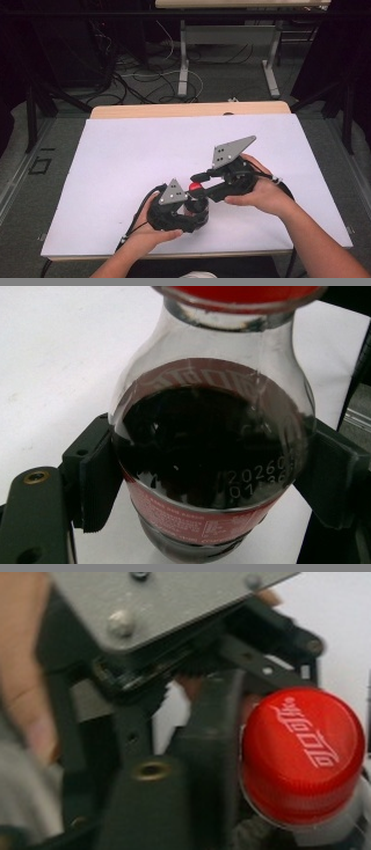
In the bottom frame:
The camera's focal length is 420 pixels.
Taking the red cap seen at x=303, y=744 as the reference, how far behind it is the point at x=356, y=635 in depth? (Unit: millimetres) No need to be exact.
240 mm.

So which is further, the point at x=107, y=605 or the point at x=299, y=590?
The point at x=299, y=590.

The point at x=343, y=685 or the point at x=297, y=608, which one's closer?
The point at x=343, y=685.

